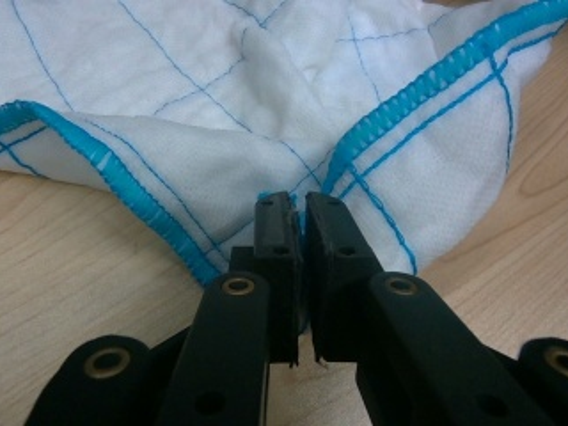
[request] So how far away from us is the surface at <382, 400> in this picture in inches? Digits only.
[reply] 2.7
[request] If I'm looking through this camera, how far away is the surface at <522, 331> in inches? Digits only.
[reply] 5.1
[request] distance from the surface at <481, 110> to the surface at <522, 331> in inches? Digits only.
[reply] 2.8
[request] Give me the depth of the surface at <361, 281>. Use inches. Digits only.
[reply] 3.0
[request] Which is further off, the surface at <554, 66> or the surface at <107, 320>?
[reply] surface at <554, 66>
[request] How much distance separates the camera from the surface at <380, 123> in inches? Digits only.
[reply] 4.6
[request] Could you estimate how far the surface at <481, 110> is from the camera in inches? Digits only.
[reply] 4.7
